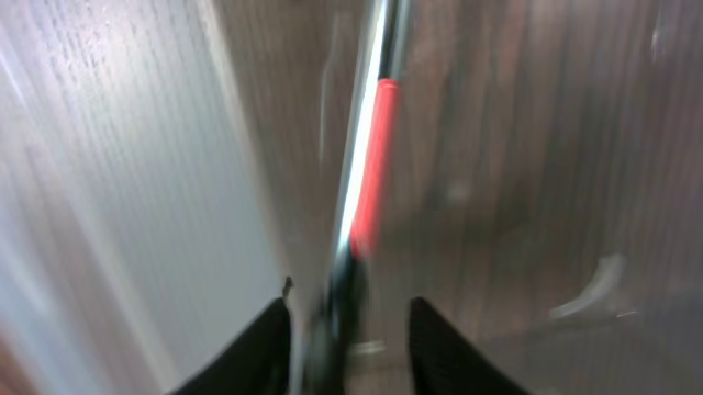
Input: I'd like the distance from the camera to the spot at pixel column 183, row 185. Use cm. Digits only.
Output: 14.8
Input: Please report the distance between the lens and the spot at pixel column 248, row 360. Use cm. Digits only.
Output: 6.4
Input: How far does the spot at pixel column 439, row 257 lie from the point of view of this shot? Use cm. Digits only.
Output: 16.6
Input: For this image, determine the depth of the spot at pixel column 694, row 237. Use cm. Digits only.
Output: 17.1
